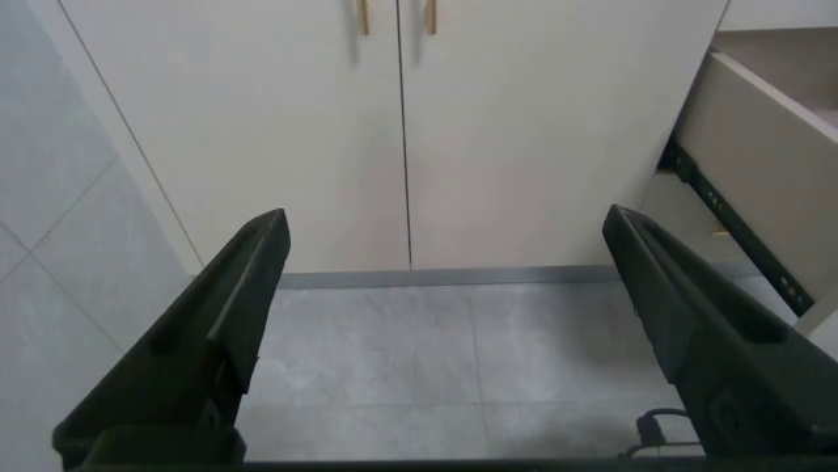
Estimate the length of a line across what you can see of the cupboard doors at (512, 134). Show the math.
True span: about 41.5 cm
Endpoints: (405, 134), (668, 134)
Span in pixels = 668 - 405 = 263 px
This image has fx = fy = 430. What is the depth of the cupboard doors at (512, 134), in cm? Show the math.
Depth = focal length * true span / span in pixels = 430 * 41.5 / 263 = 67.9 cm
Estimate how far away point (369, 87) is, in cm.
60.4
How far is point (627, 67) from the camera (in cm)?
59.3
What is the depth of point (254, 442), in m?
0.747
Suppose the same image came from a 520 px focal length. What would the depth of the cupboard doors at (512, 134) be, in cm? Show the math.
Depth = focal length * true span / span in pixels = 520 * 41.5 / 263 = 82.1 cm
